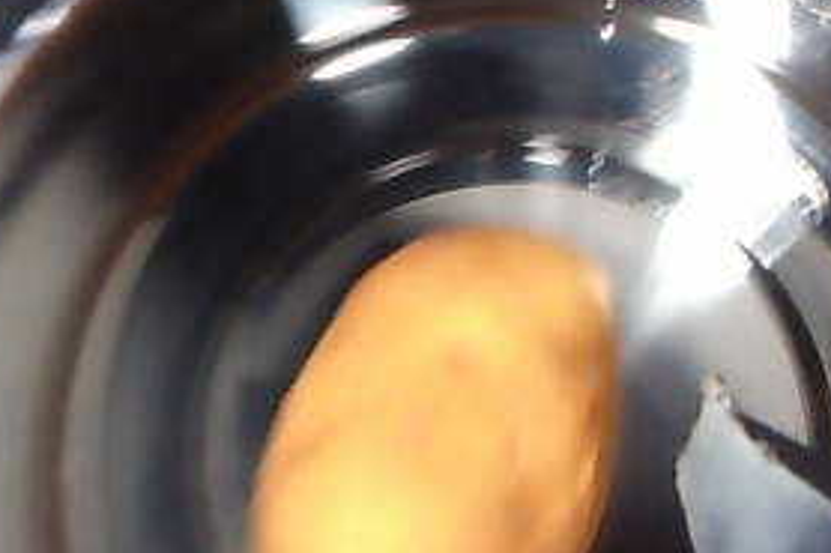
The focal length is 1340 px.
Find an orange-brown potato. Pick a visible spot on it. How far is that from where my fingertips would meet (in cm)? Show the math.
Where the fingertips would meet: at (217, 429), depth ≈ 13.4 cm
Orange-brown potato: at (434, 476), depth ≈ 22.5 cm
Forward = object depth − fingertip depth = 22.5 − 13.4 = 9.1 cm
Right of the fingertips ≈ 3.6 cm
Down from the fingertips ≈ 2.5 cm
Total distance = √(forward² + right² + down²) = √(9.1² + 3.6² + 2.5²) = 10.1 cm
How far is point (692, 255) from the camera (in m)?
0.30
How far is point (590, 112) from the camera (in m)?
0.30
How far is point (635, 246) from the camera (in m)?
0.31
